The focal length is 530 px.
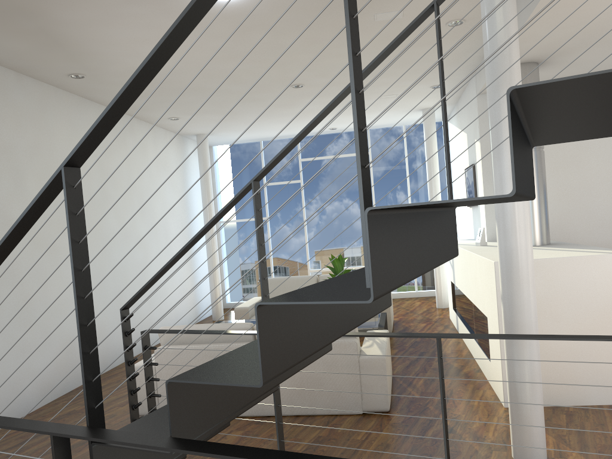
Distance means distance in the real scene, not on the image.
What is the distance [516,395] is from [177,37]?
2.07 m

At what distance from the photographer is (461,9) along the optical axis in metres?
3.32

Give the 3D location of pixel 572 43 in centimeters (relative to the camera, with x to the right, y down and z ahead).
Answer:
(177, -133, 353)

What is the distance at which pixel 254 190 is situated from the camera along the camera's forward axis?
2035 millimetres

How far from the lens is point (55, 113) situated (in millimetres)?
4214

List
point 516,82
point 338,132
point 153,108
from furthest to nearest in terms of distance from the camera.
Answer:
point 338,132 > point 153,108 > point 516,82

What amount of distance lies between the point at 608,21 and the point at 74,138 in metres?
3.98

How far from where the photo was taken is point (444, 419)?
1902 millimetres

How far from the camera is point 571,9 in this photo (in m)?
2.90

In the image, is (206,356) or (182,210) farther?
(182,210)

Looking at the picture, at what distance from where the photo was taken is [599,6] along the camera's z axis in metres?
2.90

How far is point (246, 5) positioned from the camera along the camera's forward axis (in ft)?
9.80

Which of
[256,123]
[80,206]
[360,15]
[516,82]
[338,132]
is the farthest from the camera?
[338,132]

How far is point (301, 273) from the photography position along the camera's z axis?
25.3 feet

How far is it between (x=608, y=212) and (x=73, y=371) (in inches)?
181

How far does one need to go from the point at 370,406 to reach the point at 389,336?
1.30m

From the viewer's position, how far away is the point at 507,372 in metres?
2.40

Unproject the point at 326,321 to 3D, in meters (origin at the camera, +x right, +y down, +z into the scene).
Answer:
(0.05, 0.20, 1.36)

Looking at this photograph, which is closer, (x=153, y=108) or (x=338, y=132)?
(x=153, y=108)

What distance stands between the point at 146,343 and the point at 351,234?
5311mm

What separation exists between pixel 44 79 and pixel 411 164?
191 inches

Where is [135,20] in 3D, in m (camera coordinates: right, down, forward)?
(-0.99, -1.29, 3.08)

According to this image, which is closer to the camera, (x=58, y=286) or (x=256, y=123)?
(x=58, y=286)
